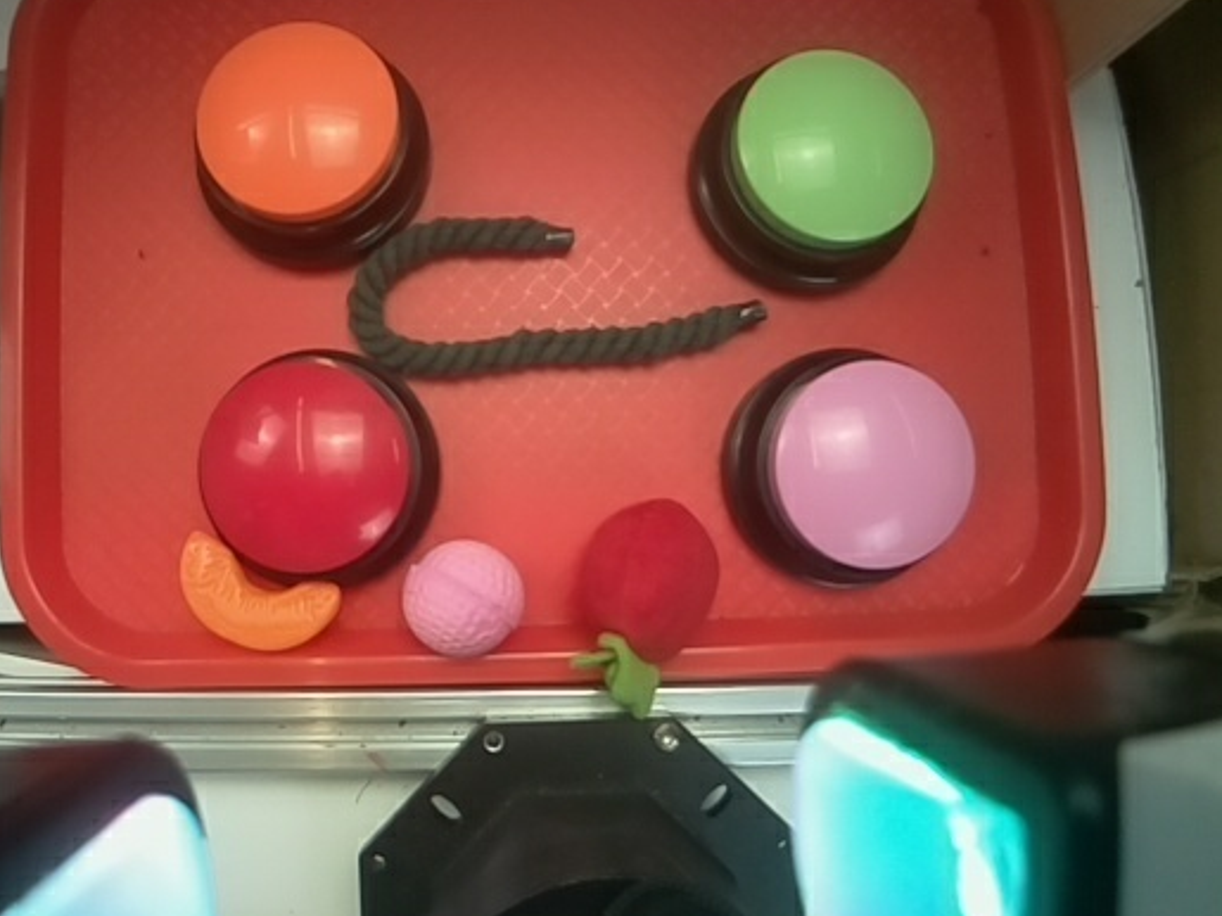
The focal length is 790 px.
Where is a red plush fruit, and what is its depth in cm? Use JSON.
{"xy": [646, 589], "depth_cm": 25.1}
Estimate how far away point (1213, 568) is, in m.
0.29
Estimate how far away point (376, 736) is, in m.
0.28
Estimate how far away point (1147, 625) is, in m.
0.30
